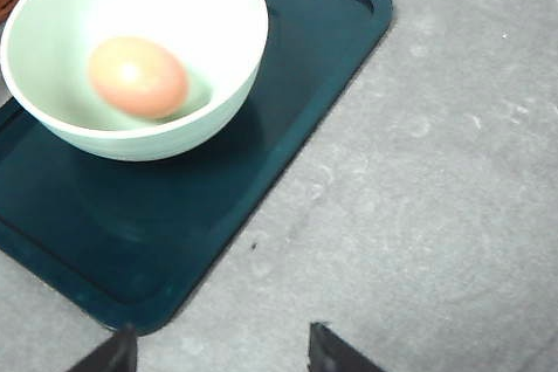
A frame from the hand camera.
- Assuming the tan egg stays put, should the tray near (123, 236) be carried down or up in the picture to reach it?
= up
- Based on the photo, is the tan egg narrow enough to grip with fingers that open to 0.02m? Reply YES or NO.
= NO.
